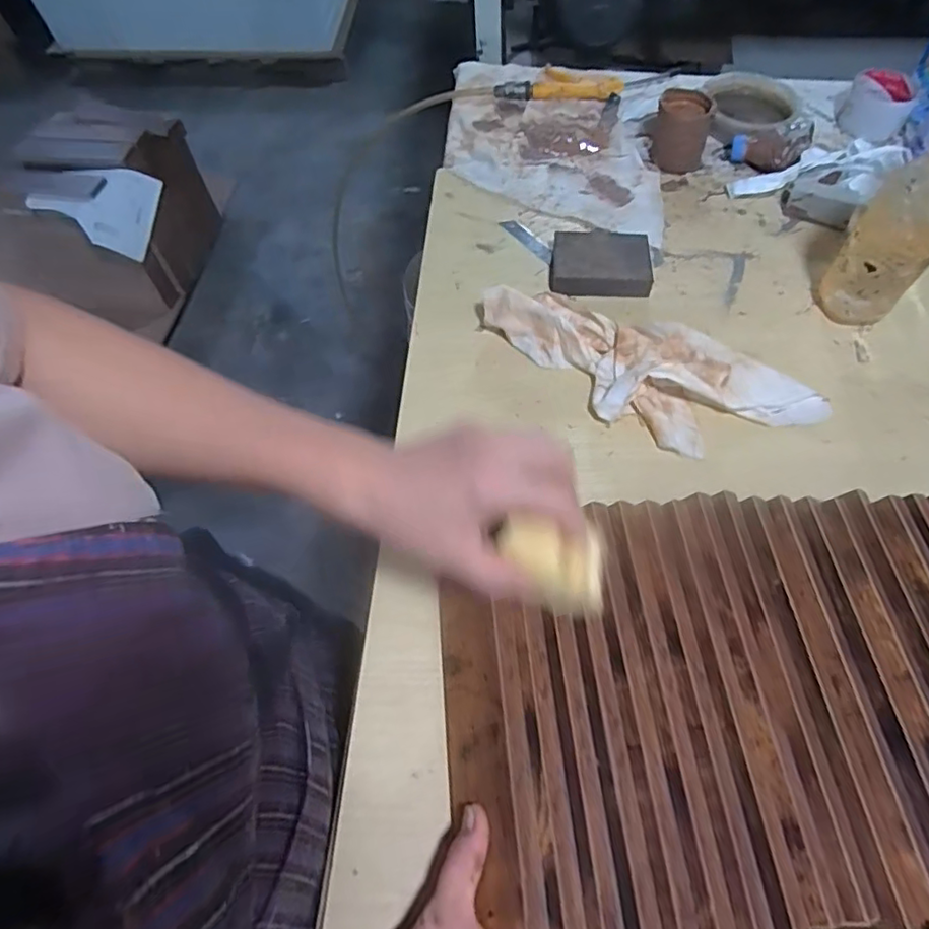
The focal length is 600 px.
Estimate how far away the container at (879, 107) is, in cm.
79.9
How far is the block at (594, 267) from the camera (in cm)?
61.7
